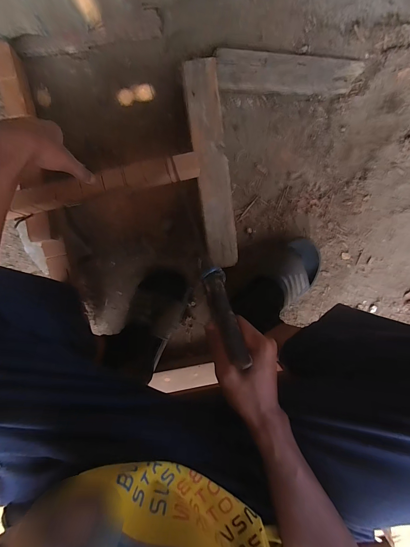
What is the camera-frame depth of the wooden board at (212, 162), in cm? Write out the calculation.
Edges: (197, 58), (223, 268)
True span across the view ~ 36.0 cm
Span in the image = sqrt((223 - 197)**2 + (268 - 58)**2) = 212 px
Focal length ~ 280 px
Depth = focal length * true span / span in the image = 280 * 36.0 / 212 = 47.5 cm
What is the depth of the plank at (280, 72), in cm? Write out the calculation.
Edges: (215, 58), (363, 71)
True span across the view ~ 29.7 cm
Span in the image = sqrt((363 - 215)**2 + (71 - 58)**2) = 149 px
Depth = focal length * true span / span in the image = 280 * 29.7 / 149 = 55.8 cm
